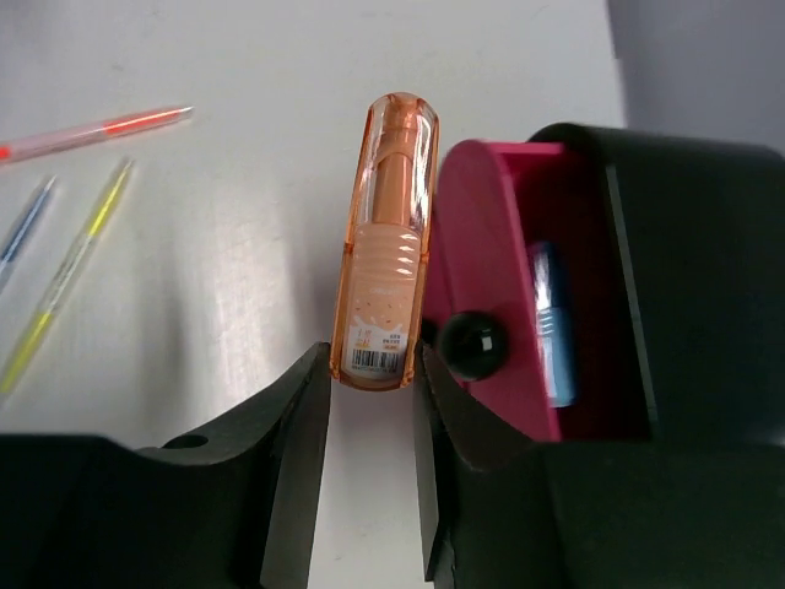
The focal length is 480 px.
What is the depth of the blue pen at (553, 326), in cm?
24.0
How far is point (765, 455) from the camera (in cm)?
3.3
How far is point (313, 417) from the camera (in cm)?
10.6
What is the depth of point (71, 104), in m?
0.276
